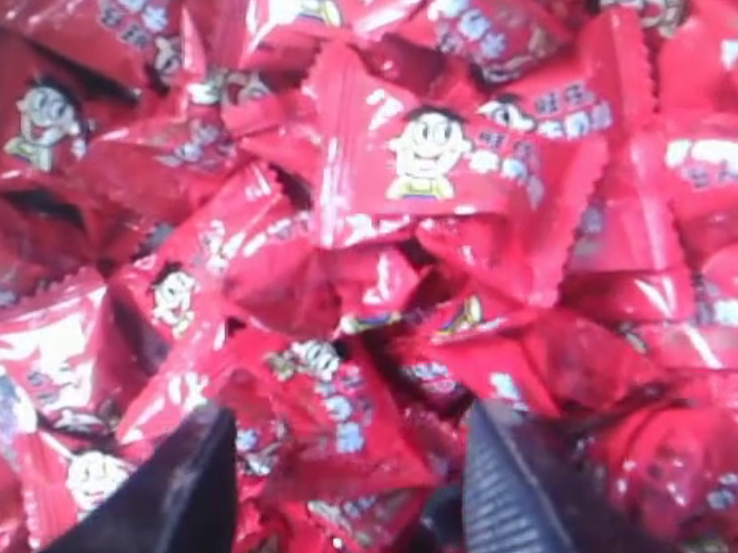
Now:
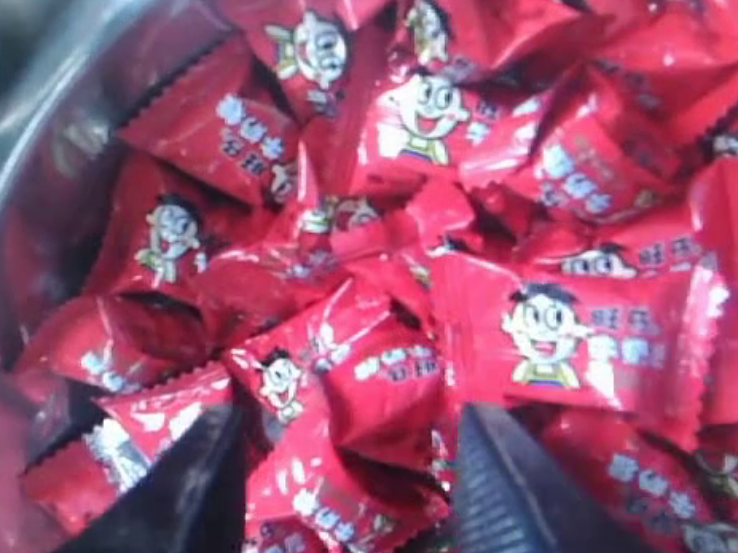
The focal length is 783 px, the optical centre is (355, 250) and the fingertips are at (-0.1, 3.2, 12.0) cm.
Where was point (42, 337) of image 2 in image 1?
out of view
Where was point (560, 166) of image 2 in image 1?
[454, 3]
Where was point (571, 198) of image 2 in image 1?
[467, 40]
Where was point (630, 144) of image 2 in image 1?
out of view
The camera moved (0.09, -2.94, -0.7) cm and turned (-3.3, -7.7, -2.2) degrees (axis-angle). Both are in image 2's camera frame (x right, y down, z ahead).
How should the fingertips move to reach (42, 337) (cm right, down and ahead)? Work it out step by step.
Same point in image 1: out of view, so can't triangulate
Estimated depth ≈ 15.4 cm
Right of the camera = (x - centre x) * depth / focal length = (42 - 355) * 15.4 / 783 = -6.2 cm
Down from the camera = (y - centre y) * depth / focal length = (337 - 250) * 15.4 / 783 = 1.7 cm
Offset = (right, down, depth) - fingertips = (-6.2, 1.7, 15.4) - (-0.1, 3.2, 12.0) = (-6.1, -1.5, 3.4) cm
Would the fingertips close on that exact spot? no
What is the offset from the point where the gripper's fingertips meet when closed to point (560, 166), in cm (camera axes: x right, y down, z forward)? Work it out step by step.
Same point in image 1: (454, 3)
Lens distortion: small
Corrected for the turn = (454, 3) rotated by (3.3, 7.7, 2.2) degrees = (578, -49)
Disparity in y = -49 - 166 = -215 px
Pixels from centre = -49 - 250 = -299 px
Depth = (focal length * move down - pixels from centre * move ahead) / disparity = (783 * (-2.94) - (-299) * (-0.7)) / (-215) = (-2302.02 - 209.3) / (-215) = -2511.32 / (-215) = 11.7 cm
Right of the camera = (x - centre x) * depth / focal length = (560 - 355) * 11.7 / 783 = 3.1 cm
Down from the camera = (y - centre y) * depth / focal length = (166 - 250) * 11.7 / 783 = -1.3 cm
Offset = (right, down, depth) - fingertips = (3.1, -1.3, 11.7) - (-0.1, 3.2, 12.0) = (3.2, -4.5, -0.3) cm
Would the fingertips close on that exact spot? no
